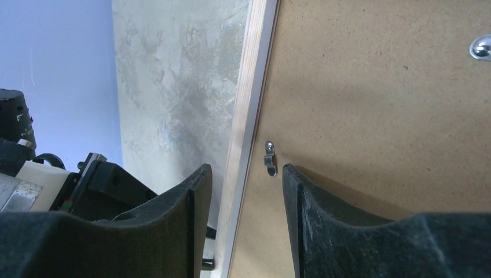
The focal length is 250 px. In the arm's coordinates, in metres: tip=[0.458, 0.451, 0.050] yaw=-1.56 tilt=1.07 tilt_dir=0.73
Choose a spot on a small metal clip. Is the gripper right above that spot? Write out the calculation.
Small metal clip: at (270, 147)
Where the gripper would land: (280, 161)
Error right in the image ≈ -0.007 m
Error up in the image ≈ 0.008 m
Image right, in the arm's axes = (cos(yaw), sin(yaw)) = (cos(-1.56), sin(-1.56)) = (0.011, -1.000)
Image up, in the arm's axes = (-sin(yaw), cos(yaw)) = (1.000, 0.011)
Move = error right * image right + error up * image up = -0.007 * (0.011, -1.000) + 0.008 * (1.000, 0.011) = (0.008, 0.007) m
Target = tip + move = (0.458, 0.451) + (0.008, 0.007) = (0.466, 0.458) m
Distance to move = sqrt(0.008^2 + 0.007^2) = 0.011 m
Lined up (within 0.02 m)? 0.011 < 0.02, so yes
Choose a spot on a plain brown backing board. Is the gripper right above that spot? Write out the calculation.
Plain brown backing board: at (376, 114)
Where the gripper would land: (280, 161)
Error right in the image ≈ 0.060 m
Error up in the image ≈ 0.033 m
Image right, in the arm's axes = (cos(yaw), sin(yaw)) = (cos(-1.56), sin(-1.56)) = (0.011, -1.000)
Image up, in the arm's axes = (-sin(yaw), cos(yaw)) = (1.000, 0.011)
Move = error right * image right + error up * image up = 0.060 * (0.011, -1.000) + 0.033 * (1.000, 0.011) = (0.034, -0.060) m
Target = tip + move = (0.458, 0.451) + (0.034, -0.060) = (0.492, 0.391) m
Distance to move = sqrt(0.034^2 + (-0.060)^2) = 0.069 m
Lined up (within 0.02 m)? 0.069 >= 0.02, so no
